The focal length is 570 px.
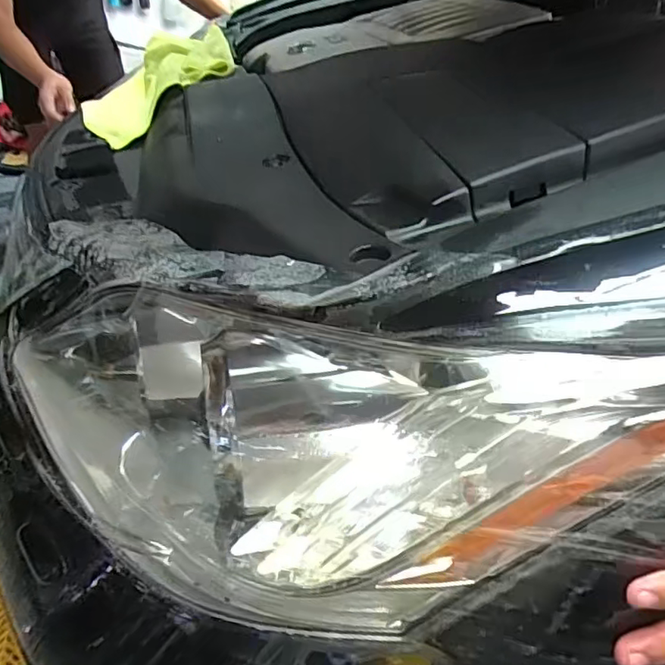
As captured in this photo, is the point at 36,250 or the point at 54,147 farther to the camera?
the point at 54,147

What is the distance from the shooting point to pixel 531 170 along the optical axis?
452 mm

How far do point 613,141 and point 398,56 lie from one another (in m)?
0.36

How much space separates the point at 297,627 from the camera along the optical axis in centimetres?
31.8

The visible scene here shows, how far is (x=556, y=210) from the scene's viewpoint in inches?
15.43

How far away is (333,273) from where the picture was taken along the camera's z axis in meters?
0.39

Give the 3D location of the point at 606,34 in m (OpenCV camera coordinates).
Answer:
(0.302, -0.329, 0.628)

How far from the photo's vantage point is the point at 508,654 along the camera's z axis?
0.31 m

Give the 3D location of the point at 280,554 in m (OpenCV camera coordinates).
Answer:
(-0.031, 0.131, 0.336)

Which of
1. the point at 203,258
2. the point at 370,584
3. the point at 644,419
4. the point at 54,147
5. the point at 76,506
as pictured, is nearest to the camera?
the point at 644,419

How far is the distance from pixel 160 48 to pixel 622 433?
1.02 meters

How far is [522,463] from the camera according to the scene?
29.6 centimetres

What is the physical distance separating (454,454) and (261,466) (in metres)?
0.12

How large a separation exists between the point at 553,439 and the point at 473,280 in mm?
93

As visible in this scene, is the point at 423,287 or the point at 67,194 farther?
the point at 67,194

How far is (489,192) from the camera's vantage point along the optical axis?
44.3cm

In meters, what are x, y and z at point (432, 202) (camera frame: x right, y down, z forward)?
(0.077, -0.100, 0.438)

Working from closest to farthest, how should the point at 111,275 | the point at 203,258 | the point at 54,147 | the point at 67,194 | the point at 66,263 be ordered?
the point at 203,258 → the point at 111,275 → the point at 66,263 → the point at 67,194 → the point at 54,147

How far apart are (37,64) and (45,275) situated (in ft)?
3.46

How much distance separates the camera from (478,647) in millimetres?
307

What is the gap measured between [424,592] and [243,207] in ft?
1.16

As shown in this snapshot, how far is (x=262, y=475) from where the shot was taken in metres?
0.34
